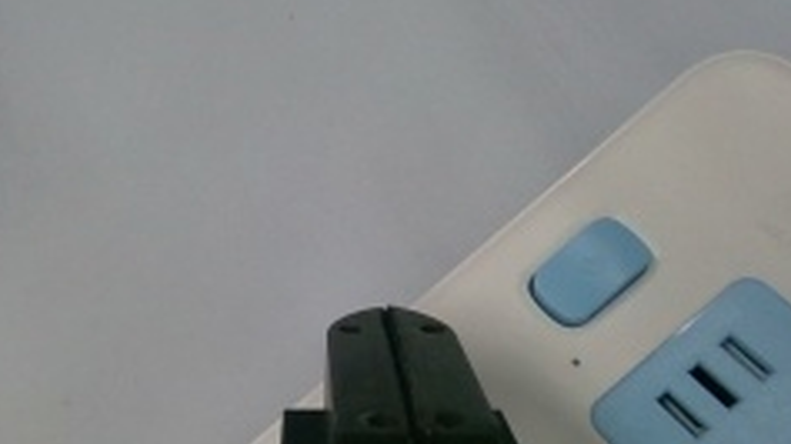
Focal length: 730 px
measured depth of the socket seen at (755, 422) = 10.4 cm.
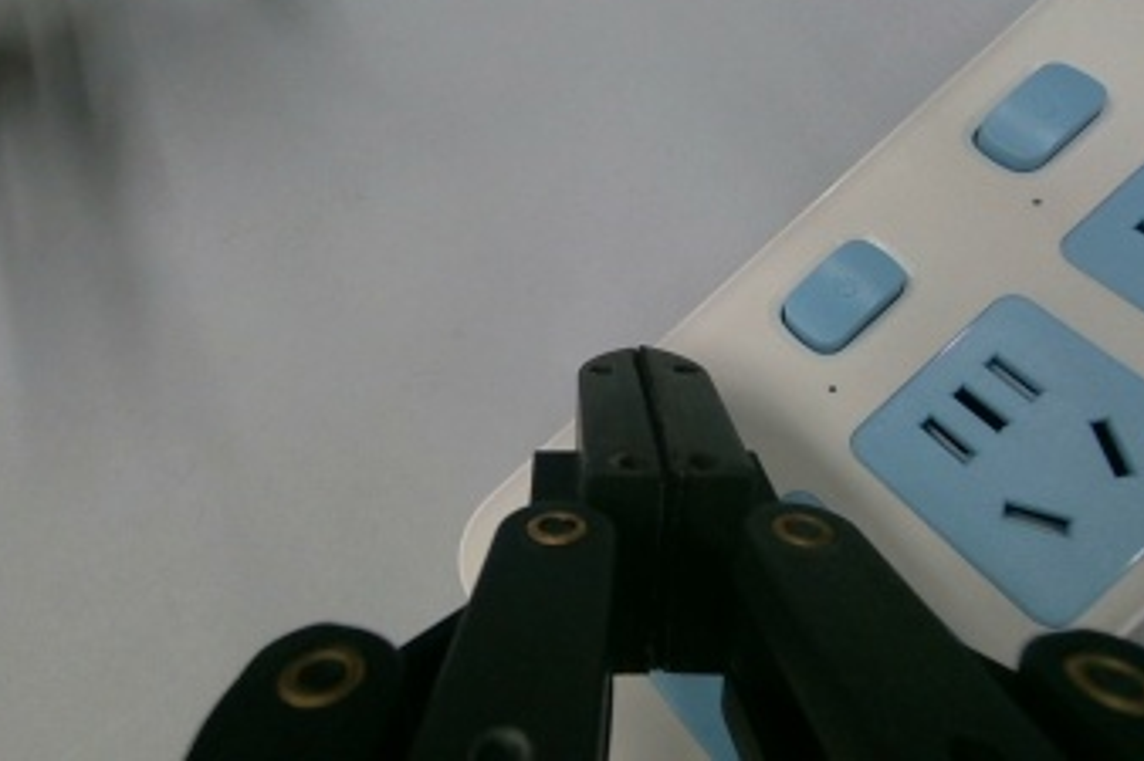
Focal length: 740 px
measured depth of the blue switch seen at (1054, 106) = 11.3 cm.
